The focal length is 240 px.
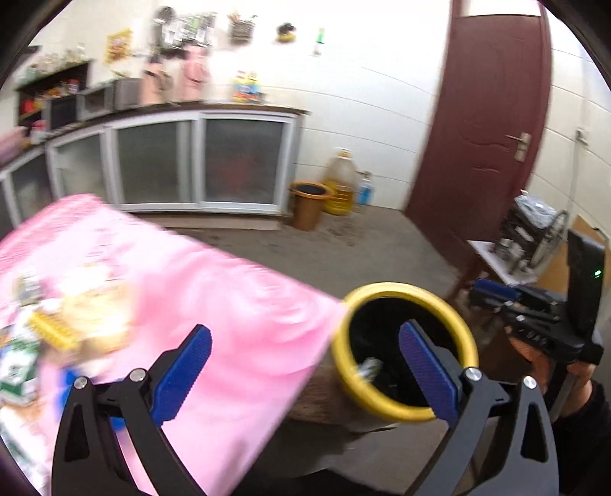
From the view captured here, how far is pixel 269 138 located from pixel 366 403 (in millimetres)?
1208

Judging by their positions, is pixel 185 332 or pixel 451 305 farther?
pixel 451 305

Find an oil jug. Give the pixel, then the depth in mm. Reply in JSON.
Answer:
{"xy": [340, 183], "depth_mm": 1663}

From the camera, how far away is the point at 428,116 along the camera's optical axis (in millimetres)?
1573

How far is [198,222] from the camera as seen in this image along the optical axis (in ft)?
4.341

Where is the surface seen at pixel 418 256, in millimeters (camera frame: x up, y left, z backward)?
(27, -799, -1526)

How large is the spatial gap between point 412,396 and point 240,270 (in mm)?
451

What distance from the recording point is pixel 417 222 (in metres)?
1.885

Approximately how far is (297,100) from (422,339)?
1.793 metres

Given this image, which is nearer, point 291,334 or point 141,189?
point 291,334

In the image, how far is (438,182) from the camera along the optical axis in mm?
1591

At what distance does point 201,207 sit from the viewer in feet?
4.087

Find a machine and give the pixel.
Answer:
[512,248]

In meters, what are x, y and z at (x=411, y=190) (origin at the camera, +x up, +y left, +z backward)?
(0.642, -0.979, -1.961)

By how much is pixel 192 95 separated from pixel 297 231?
1.177 metres

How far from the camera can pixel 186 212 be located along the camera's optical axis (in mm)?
1272

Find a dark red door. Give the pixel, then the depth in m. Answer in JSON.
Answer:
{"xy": [481, 126], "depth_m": 1.051}

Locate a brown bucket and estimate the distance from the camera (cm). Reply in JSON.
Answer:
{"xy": [307, 204], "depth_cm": 139.3}

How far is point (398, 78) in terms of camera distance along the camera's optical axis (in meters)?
1.352

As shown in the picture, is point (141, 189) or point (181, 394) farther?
point (141, 189)

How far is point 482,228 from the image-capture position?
1181mm

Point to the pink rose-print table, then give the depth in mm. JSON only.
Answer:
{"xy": [237, 305], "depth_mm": 271}
